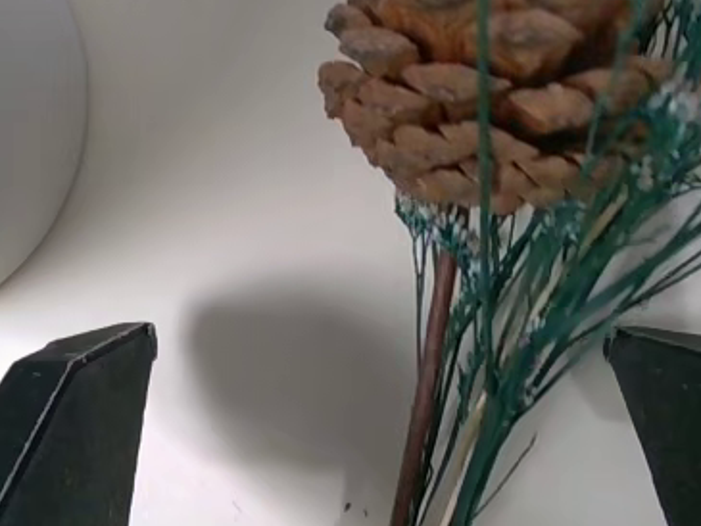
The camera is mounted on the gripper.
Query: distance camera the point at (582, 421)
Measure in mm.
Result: 106 mm or so.
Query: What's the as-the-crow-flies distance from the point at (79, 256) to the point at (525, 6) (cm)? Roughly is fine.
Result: approx 8 cm
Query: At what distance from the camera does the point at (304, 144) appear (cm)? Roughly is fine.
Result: Depth: 11 cm.
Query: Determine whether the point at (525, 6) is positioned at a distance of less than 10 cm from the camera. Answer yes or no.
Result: yes
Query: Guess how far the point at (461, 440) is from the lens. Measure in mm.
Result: It's 99 mm away.
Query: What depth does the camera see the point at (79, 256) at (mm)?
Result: That's 119 mm.
